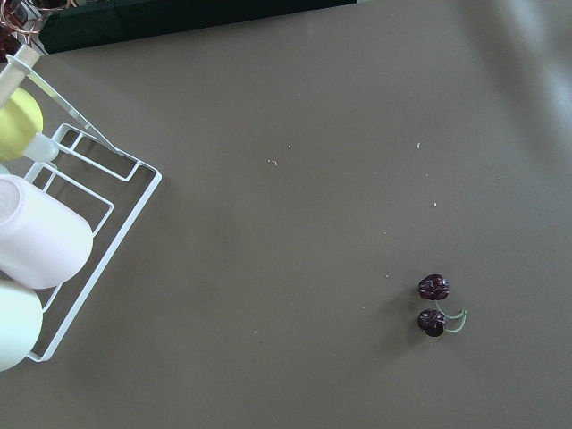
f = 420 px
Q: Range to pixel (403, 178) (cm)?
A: 46.4 centimetres
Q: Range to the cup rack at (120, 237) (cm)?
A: 44.5 centimetres
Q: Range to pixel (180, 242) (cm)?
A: 44.9 centimetres
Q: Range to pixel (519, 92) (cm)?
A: 48.9 centimetres
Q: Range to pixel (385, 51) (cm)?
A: 50.6 centimetres
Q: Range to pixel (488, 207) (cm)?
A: 45.4 centimetres
